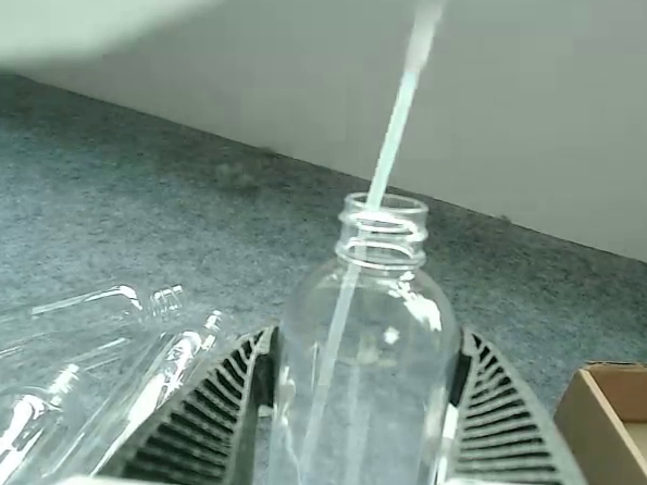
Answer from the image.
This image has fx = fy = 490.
The bottle at column 361, row 356 lies at roughly 109 millimetres from the camera.
The Euclidean distance from pixel column 639, row 120 to the bottle at column 361, row 356 measures 372 millimetres.
From where the picture was taken, pixel column 464, row 169 is about 446 millimetres away.
The distance between the camera and pixel column 51, row 381 comes out to 251 millimetres.
Between pixel column 51, row 381 and pixel column 464, row 169, the distance is 357 millimetres.
By my estimate, pixel column 639, row 120 is 371 millimetres from the camera.
